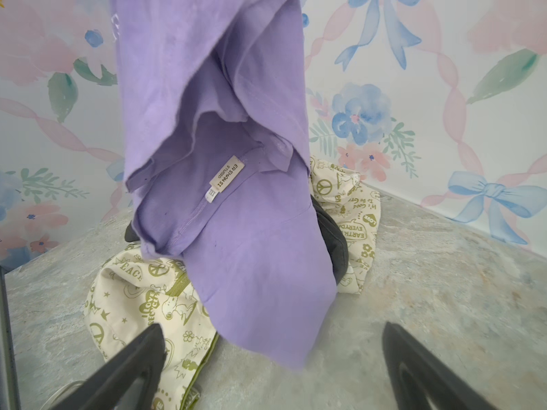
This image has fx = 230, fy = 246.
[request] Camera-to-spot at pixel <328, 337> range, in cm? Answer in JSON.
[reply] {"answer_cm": 34.3}
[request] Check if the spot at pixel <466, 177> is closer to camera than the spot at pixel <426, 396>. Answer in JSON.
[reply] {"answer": false}
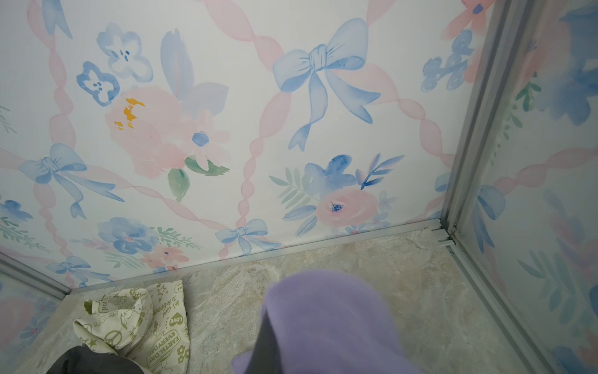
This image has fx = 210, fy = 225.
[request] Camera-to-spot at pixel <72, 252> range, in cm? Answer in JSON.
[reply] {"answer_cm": 59.9}
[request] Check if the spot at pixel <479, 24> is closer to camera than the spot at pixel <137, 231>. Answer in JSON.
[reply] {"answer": true}
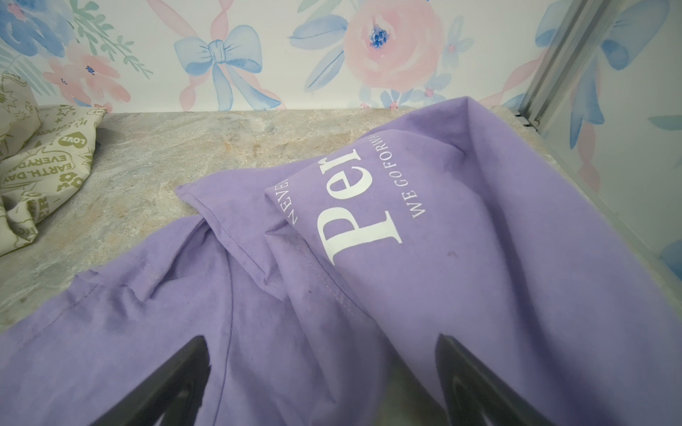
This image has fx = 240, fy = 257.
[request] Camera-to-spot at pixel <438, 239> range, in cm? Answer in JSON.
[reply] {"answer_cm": 14.1}
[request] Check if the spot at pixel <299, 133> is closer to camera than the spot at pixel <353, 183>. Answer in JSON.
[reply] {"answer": false}
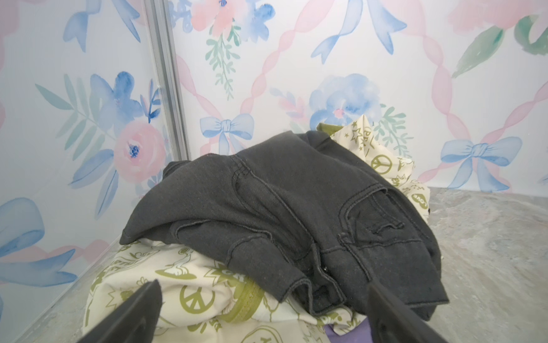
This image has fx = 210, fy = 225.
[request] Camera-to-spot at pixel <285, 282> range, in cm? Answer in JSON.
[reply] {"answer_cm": 14.5}
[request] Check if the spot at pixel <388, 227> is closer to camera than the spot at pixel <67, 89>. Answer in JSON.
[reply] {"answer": true}
